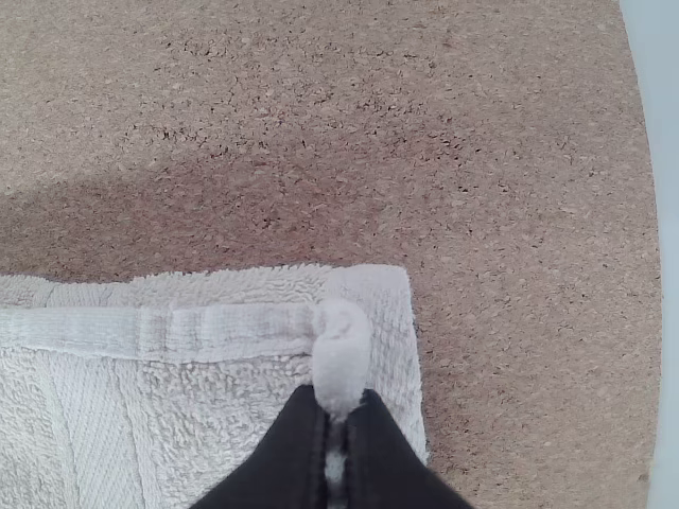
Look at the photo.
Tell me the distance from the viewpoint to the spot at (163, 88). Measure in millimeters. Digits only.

142

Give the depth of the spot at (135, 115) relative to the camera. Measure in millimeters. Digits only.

142

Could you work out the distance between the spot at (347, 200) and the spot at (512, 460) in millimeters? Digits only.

78

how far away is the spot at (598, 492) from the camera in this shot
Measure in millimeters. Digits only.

137

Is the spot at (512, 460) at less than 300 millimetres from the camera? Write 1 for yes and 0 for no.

1

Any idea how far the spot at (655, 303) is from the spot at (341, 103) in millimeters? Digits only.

100

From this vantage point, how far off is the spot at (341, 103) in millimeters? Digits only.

142

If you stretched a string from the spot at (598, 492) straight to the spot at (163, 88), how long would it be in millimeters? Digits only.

162

